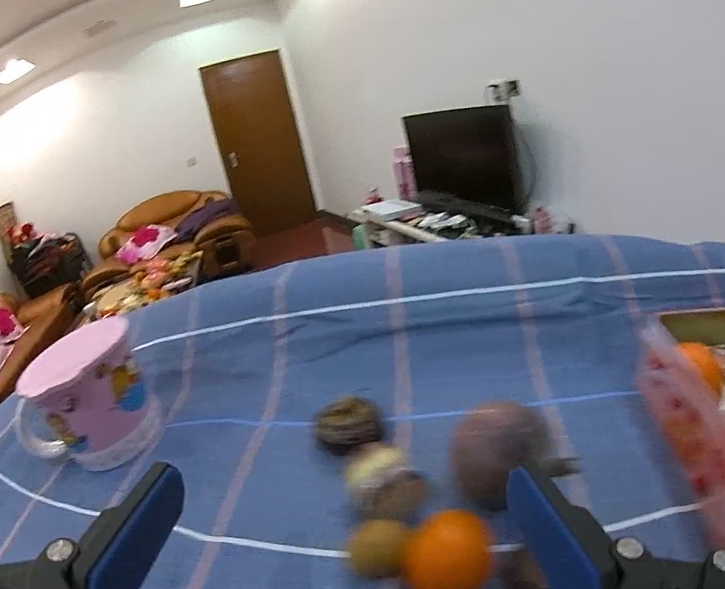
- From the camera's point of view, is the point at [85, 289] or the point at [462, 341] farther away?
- The point at [85, 289]
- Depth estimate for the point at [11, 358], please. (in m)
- 1.66 m
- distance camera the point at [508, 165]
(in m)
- 1.41 m
